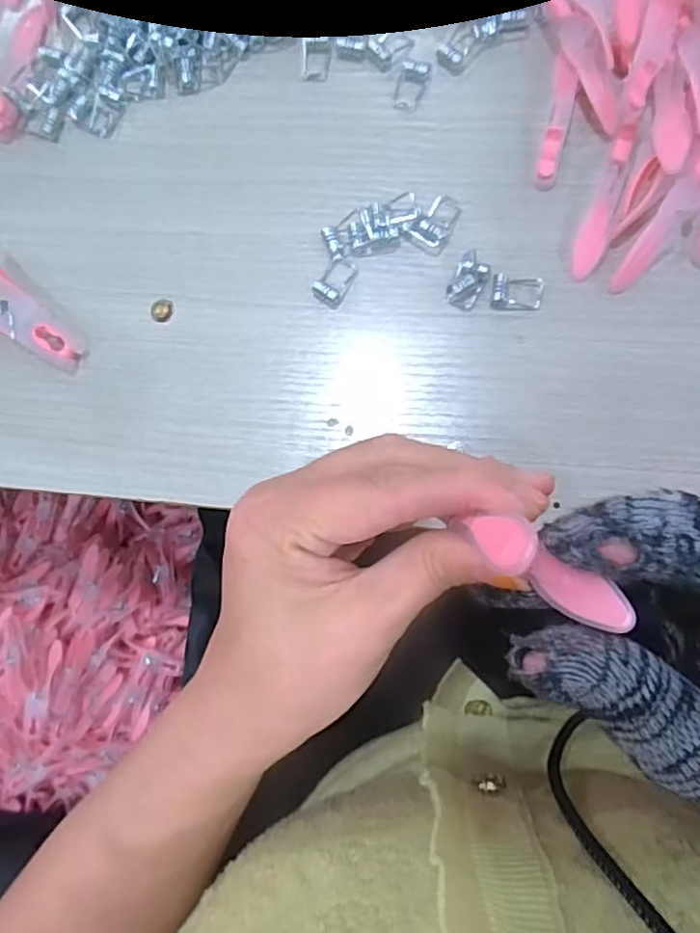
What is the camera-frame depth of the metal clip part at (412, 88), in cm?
31.0
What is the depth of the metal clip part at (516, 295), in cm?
29.0
